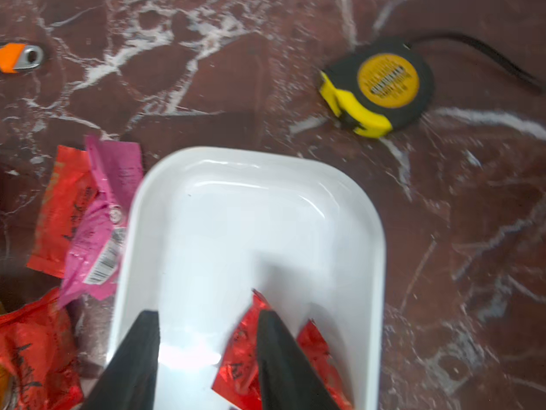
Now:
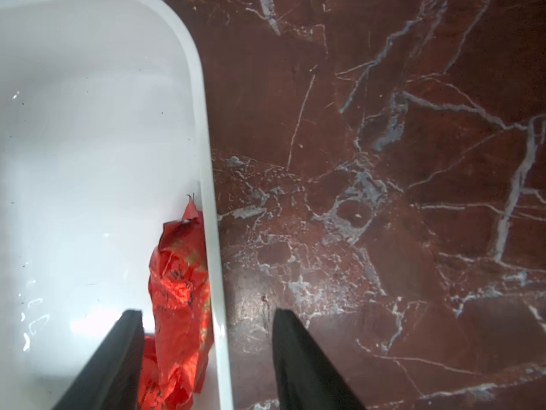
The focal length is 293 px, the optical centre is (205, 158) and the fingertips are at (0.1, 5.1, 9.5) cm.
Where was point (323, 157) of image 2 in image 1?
[433, 312]
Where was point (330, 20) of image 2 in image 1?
[455, 201]
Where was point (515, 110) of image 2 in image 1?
out of view
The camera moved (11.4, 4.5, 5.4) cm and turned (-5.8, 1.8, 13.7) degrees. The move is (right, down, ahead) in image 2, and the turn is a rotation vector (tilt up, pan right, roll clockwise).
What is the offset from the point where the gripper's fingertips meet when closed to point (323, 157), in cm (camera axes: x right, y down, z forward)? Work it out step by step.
Match in image 1: (433, 312)
Lens distortion: small
Without the rotation = (433, 312) rotated by (5.8, -1.8, -13.7) degrees = (435, 220)
Parallax in x = 435 - 323 = 112 px
Pixels from centre = 435 - 205 = 230 px
Depth = (focal length * move right - pixels from centre * move ahead) / parallax = (293 * 11.4 - 230 * 5.4) / 112 = (3340.2 - 1242) / 112 = 2098.2 / 112 = 18.7 cm
Right of the camera = (x - centre x) * depth / focal length = (323 - 205) * 18.7 / 293 = 7.5 cm
Down from the camera = (y - centre y) * depth / focal length = (157 - 158) * 18.7 / 293 = -0.1 cm
From the fingertips = (right, down, depth) - fingertips = (7.5, -0.1, 18.7) - (0.1, 5.1, 9.5) = (7.4, -5.2, 9.2) cm
Would the fingertips close on that exact spot? no
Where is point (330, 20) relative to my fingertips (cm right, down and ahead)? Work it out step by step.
Match in image 1: (455, 201)
Lens distortion: small
Without the rotation = (455, 201) rotated by (5.8, -1.8, -13.7) degrees = (439, 113)
Parallax in x = 439 - 330 = 109 px
Pixels from centre = 439 - 205 = 234 px
Depth = (focal length * move right - pixels from centre * move ahead) / parallax = (293 * 11.4 - 234 * 5.4) / 109 = (3340.2 - 1263.6) / 109 = 2076.6 / 109 = 19.1 cm
Right of the camera: about 8.2 cm
Down from the camera: about -8.4 cm
From the fingertips = (right, down, depth) - fingertips = (8.2, -8.4, 19.1) - (0.1, 5.1, 9.5) = (8.1, -13.5, 9.6) cm
Would the fingertips close on that exact spot? no
